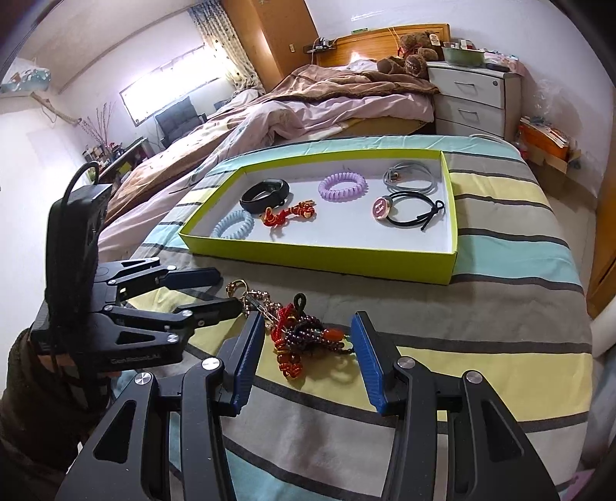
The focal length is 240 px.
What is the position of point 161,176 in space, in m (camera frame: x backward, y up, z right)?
(-0.732, 0.308, -0.544)

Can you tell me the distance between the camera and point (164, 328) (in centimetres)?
13.4

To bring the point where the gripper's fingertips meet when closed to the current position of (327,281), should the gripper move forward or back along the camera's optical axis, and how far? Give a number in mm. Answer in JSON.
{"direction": "forward", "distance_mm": 54}

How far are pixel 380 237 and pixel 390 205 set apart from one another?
3.4cm

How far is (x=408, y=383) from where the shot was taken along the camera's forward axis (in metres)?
0.067

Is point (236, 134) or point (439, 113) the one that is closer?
point (236, 134)

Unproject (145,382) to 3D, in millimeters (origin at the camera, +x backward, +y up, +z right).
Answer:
(-60, -43, -56)

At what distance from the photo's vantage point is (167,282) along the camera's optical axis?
190mm

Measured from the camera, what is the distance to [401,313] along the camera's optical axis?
0.146m

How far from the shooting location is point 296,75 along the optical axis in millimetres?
1684

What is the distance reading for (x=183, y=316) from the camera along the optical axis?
0.144 m

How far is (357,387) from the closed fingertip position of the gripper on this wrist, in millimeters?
50

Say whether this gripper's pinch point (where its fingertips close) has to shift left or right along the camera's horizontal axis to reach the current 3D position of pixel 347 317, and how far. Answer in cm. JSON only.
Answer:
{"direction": "right", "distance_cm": 2.7}

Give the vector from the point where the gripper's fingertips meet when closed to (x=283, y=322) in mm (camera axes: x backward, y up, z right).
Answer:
(-20, -5, -16)

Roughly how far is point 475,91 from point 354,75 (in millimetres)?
667

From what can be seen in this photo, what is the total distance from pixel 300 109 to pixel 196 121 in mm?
1989

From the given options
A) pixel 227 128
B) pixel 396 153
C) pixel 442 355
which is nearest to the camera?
pixel 442 355

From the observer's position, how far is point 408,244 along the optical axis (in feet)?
0.595

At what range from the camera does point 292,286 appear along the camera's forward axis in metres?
0.192

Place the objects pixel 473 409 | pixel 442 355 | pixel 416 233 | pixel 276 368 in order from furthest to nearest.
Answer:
1. pixel 416 233
2. pixel 276 368
3. pixel 442 355
4. pixel 473 409

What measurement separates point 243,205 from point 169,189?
0.520m

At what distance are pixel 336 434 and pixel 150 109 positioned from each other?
3.213 meters

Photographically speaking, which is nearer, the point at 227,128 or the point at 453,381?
the point at 453,381

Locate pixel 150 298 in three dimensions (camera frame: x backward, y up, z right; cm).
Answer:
(-24.2, -4.9, -19.1)

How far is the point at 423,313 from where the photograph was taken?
0.461ft

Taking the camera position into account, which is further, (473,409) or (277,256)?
(277,256)

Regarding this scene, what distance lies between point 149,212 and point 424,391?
77.5cm
